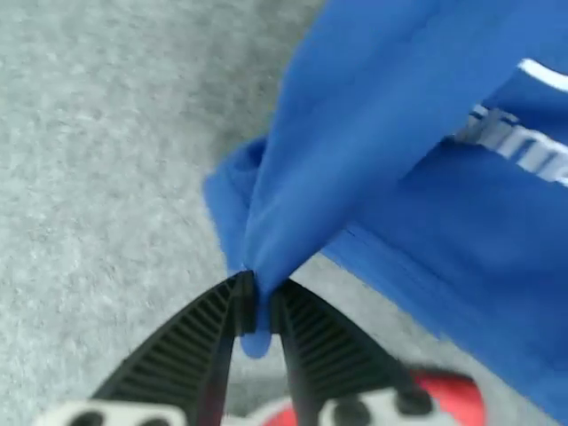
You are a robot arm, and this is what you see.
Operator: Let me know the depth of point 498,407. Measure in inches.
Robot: 7.2 inches
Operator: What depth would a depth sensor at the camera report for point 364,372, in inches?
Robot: 3.4 inches
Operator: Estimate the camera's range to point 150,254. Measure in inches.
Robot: 8.4 inches
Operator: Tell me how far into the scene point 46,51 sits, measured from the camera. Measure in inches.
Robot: 8.0 inches
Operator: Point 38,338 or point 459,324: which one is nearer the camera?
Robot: point 459,324
